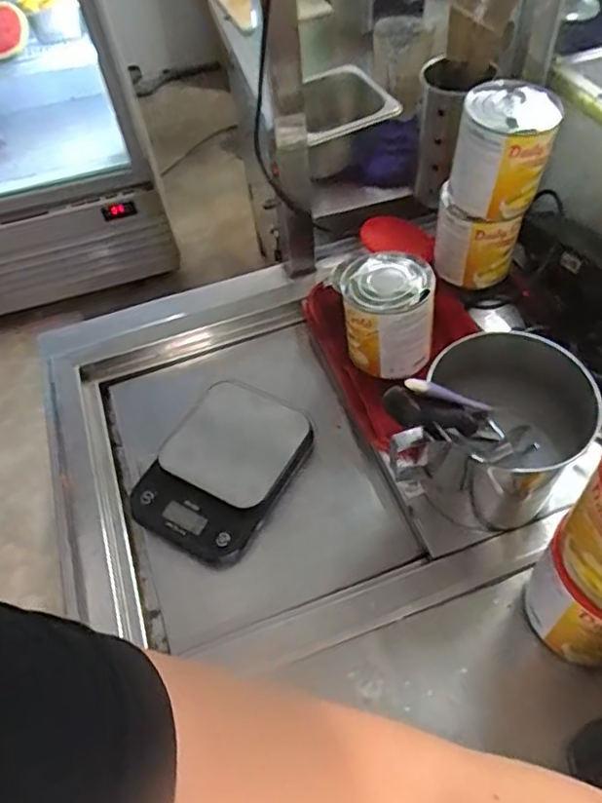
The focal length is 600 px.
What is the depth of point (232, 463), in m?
0.648
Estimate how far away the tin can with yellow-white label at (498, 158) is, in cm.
66.0
